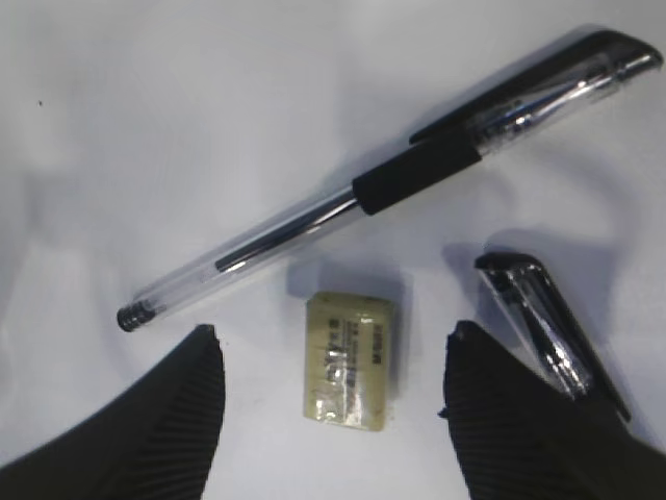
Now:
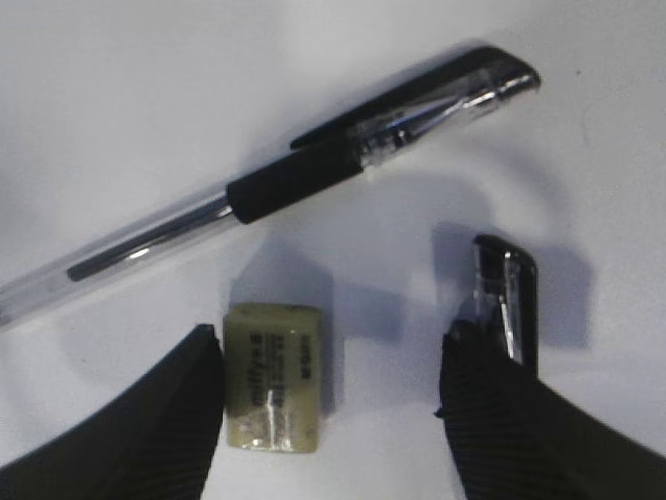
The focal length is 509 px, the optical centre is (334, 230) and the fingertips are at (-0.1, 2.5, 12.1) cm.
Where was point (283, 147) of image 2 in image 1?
[401, 144]
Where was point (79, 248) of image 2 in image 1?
[225, 242]
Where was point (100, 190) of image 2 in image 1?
[243, 190]
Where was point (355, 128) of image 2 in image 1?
[473, 119]
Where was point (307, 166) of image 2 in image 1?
[427, 157]
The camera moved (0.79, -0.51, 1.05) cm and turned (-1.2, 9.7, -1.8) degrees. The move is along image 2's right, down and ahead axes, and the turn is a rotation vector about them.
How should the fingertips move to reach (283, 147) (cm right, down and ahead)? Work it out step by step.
Same point in image 1: (401, 144)
Lens distortion: small
Corrected for the turn = (401, 144) rotated by (1.2, -9.7, 1.8) degrees = (317, 135)
Parallax in x = 317 - 283 = 34 px
Pixels from centre = 317 - 334 = -17 px
Depth = (focal length × move right - pixels from centre × move ahead) / parallax = (509 × 0.79 - (-17) × 1.05) / 34 = (402.11 - (-17.85)) / 34 = 419.96 / 34 = 12.4 cm
Right of the camera = (x - centre x) × depth / focal length = (283 - 334) × 12.4 / 509 = -1.2 cm
Down from the camera = (y - centre y) × depth / focal length = (147 - 230) × 12.4 / 509 = -2.0 cm
From the fingertips = (right, down, depth) - fingertips = (-1.2, -2.0, 12.4) - (-0.1, 2.5, 12.1) = (-1.1, -4.5, 0.3) cm
Between the fingers? no
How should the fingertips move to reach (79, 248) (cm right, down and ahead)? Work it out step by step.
Same point in image 1: (225, 242)
Lens distortion: small
Corrected for the turn = (225, 242) rotated by (1.2, -9.7, 1.8) degrees = (130, 227)
Parallax in x = 130 - 79 = 51 px
Pixels from centre = 130 - 334 = -204 px
Depth = (focal length × move right - pixels from centre × move ahead) / parallax = (509 × 0.79 - (-204) × 1.05) / 51 = (402.11 - (-214.2)) / 51 = 616.31 / 51 = 12.1 cm
Right of the camera = (x - centre x) × depth / focal length = (79 - 334) × 12.1 / 509 = -6.1 cm
Down from the camera = (y - centre y) × depth / focal length = (248 - 230) × 12.1 / 509 = 0.4 cm
From the fingertips = (right, down, depth) - fingertips = (-6.1, 0.4, 12.1) - (-0.1, 2.5, 12.1) = (-6.0, -2.1, 0.0) cm
Between the fingers? no
